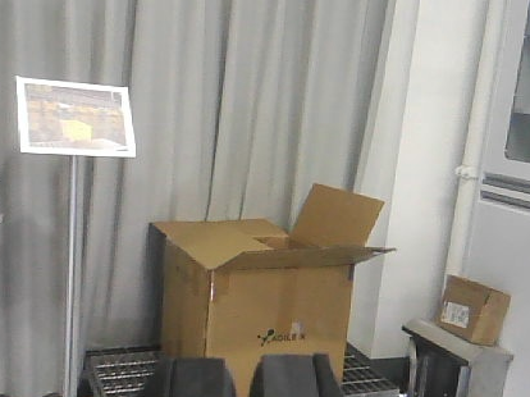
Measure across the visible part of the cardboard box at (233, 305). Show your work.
True size: about 69.4 cm
Edges: (160, 323), (353, 276)
Apparent size = sqrt((353 - 160)^2 + (323 - 276)^2) = 199 px
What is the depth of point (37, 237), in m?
2.122
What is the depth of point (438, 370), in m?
2.296
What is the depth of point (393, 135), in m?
2.470
